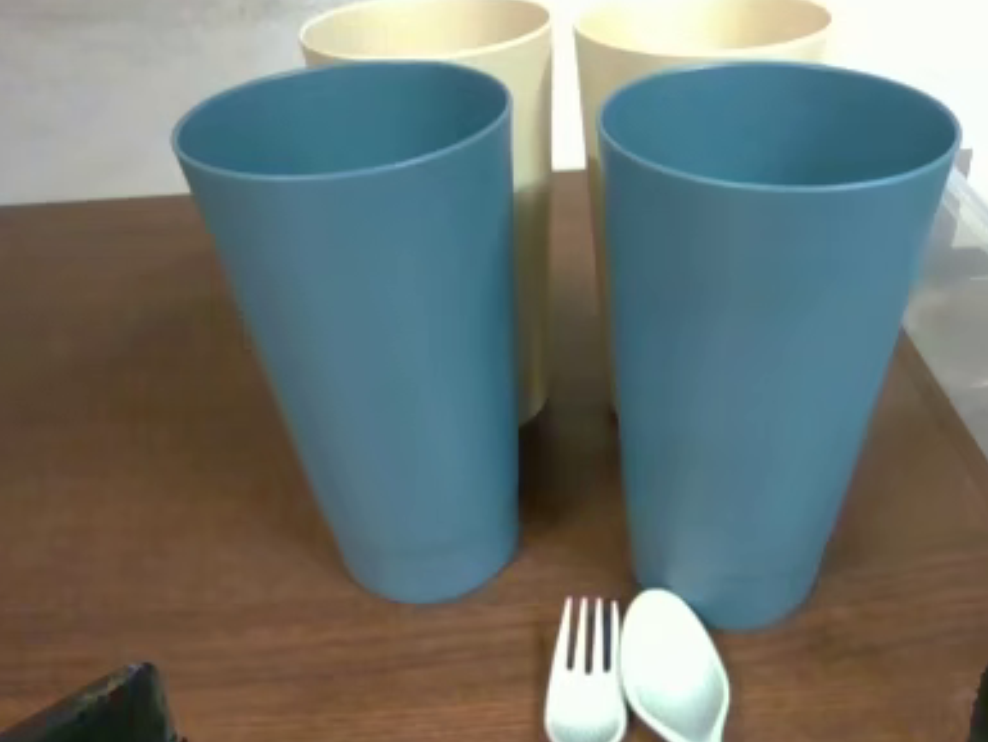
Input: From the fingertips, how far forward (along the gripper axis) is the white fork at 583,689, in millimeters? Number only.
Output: 130
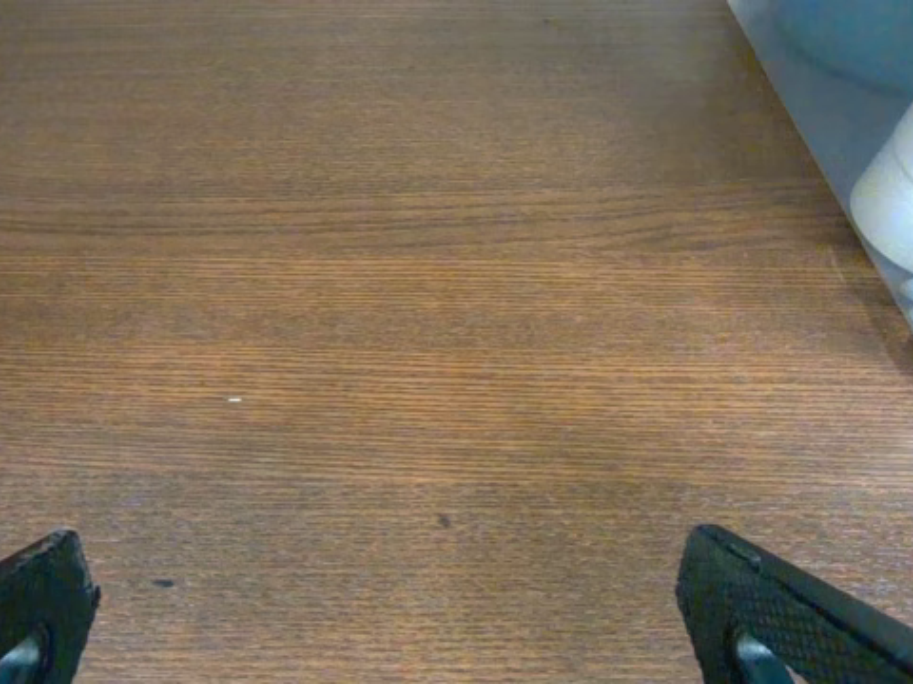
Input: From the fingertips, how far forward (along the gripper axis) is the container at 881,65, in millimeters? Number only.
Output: 178
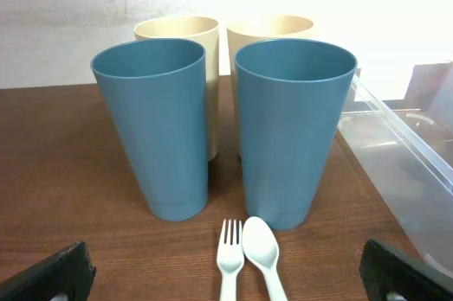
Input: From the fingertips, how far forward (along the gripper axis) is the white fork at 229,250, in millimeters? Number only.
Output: 130
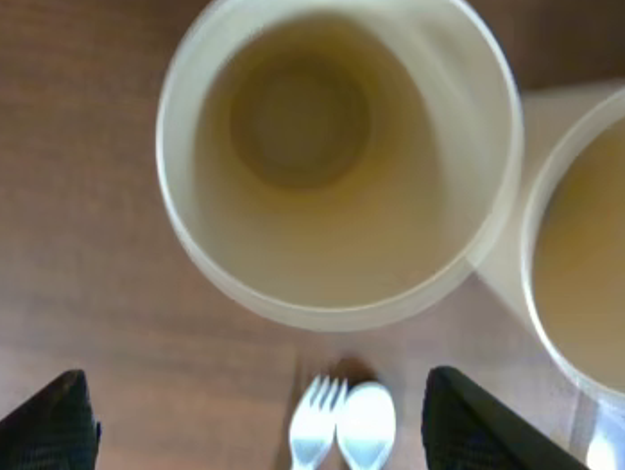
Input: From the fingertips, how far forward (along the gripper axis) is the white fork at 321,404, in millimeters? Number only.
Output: 174
